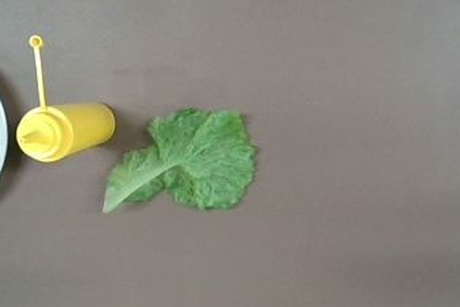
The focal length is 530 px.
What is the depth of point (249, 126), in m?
0.58
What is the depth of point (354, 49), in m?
0.57
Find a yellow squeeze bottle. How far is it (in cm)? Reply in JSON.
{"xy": [51, 131], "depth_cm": 43.5}
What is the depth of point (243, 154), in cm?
57.6
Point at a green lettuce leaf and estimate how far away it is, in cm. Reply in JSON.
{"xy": [199, 158], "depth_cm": 56.9}
